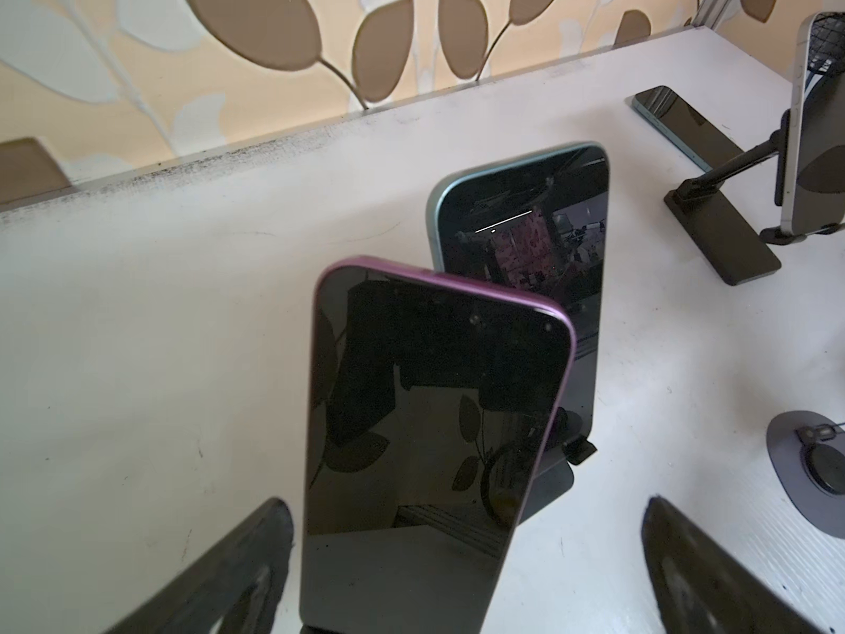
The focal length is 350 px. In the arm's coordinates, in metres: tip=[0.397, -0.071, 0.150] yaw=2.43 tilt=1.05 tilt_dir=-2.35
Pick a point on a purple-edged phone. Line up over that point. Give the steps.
Purple-edged phone: at (429, 417)
Where the gripper would land: (462, 521)
Offset right in the picture ~ -0.012 m
Offset up in the picture ~ 0.023 m
Picture right, in the arm's axes = (cos(yaw), sin(yaw)) = (cos(2.43), sin(2.43)) = (-0.757, 0.653)
Picture up, in the arm's axes = (-sin(yaw), cos(yaw)) = (-0.653, -0.757)
Move = offset right * picture right + offset up * picture up = -0.012 * (-0.757, 0.653) + 0.023 * (-0.653, -0.757) = (-0.006, -0.025) m
Target = tip + move = (0.397, -0.071) + (-0.006, -0.025) = (0.391, -0.096) m
Length of the move = sqrt((-0.006)**2 + (-0.025)**2) = 0.026 m
Lined up already (within 0.02 m)? 0.026 >= 0.02, so no
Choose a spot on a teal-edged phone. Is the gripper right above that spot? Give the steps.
Teal-edged phone: at (522, 246)
Where the gripper would land: (462, 521)
Offset right in the picture ~ 0.016 m
Offset up in the picture ~ 0.075 m
Picture right, in the arm's axes = (cos(yaw), sin(yaw)) = (cos(2.43), sin(2.43)) = (-0.757, 0.653)
Picture up, in the arm's axes = (-sin(yaw), cos(yaw)) = (-0.653, -0.757)
Move = offset right * picture right + offset up * picture up = 0.016 * (-0.757, 0.653) + 0.075 * (-0.653, -0.757) = (-0.061, -0.046) m
Target = tip + move = (0.397, -0.071) + (-0.061, -0.046) = (0.336, -0.117) m
Length of the move = sqrt((-0.061)**2 + (-0.046)**2) = 0.076 m
Lined up (within 0.02 m)? 0.076 >= 0.02, so no
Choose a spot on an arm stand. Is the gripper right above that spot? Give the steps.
Arm stand: at (724, 237)
Where the gripper would land: (462, 521)
Offset right in the picture ~ 0.273 m
Offset up in the picture ~ 0.245 m
Picture right, in the arm's axes = (cos(yaw), sin(yaw)) = (cos(2.43), sin(2.43)) = (-0.757, 0.653)
Picture up, in the arm's axes = (-sin(yaw), cos(yaw)) = (-0.653, -0.757)
Move = offset right * picture right + offset up * picture up = 0.273 * (-0.757, 0.653) + 0.245 * (-0.653, -0.757) = (-0.367, -0.007) m
Target = tip + move = (0.397, -0.071) + (-0.367, -0.007) = (0.030, -0.078) m
Length of the move = sqrt((-0.367)**2 + (-0.007)**2) = 0.367 m
Lined up (within 0.02 m)? 0.367 >= 0.02, so no
